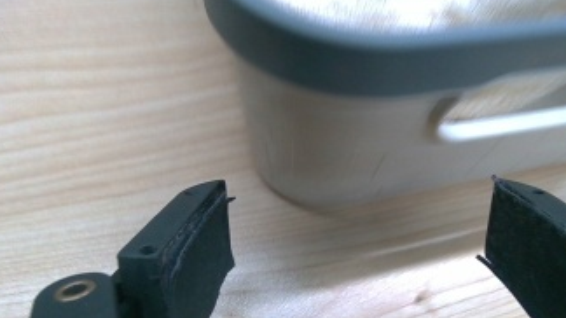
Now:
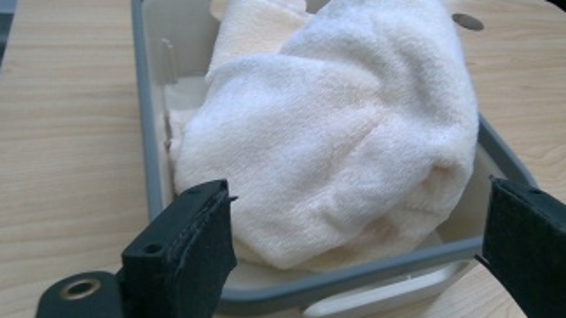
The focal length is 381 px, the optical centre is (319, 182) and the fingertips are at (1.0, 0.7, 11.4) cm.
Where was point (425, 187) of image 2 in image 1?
out of view
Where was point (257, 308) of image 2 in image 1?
[379, 74]
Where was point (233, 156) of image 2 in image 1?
out of view
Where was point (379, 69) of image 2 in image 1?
out of view
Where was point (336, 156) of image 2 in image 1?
out of view
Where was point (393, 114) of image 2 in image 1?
out of view
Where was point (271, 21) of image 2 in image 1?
out of view
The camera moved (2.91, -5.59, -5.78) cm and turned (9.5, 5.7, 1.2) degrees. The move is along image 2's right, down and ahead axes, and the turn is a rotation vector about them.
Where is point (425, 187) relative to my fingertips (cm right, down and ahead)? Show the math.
Same point in image 1: out of view, so can't triangulate
Depth ≈ 19.6 cm
Right of the camera = (x - centre x) × depth / focal length = (425 - 319) × 19.6 / 381 = 5.5 cm
Down from the camera = (y - centre y) × depth / focal length = (187 - 182) × 19.6 / 381 = 0.3 cm
Offset = (right, down, depth) - fingertips = (5.5, 0.3, 19.6) - (1.0, 0.7, 11.4) = (4.5, -0.4, 8.2) cm
Is that point where the fingertips would close? no
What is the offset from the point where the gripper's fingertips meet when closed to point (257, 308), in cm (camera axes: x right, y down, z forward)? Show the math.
Same point in image 1: (379, 74)
Lens distortion: small
Without the rotation = (379, 74) rotated by (-9.5, -5.7, -1.2) degrees = (338, 140)
Parallax in y = 140 - 308 = -168 px
Pixels from centre = 140 - 182 = -42 px
Depth = (focal length × move down - pixels from centre × move ahead) / parallax = (381 × (-5.59) - (-42) × (-5.78)) / (-168) = (-2129.79 - 242.76) / (-168) = -2372.55 / (-168) = 14.1 cm
Right of the camera = (x - centre x) × depth / focal length = (257 - 319) × 14.1 / 381 = -2.3 cm
Down from the camera = (y - centre y) × depth / focal length = (308 - 182) × 14.1 / 381 = 4.7 cm
Offset = (right, down, depth) - fingertips = (-2.3, 4.7, 14.1) - (1.0, 0.7, 11.4) = (-3.3, 4.0, 2.7) cm
Is that point where the fingertips would close? no
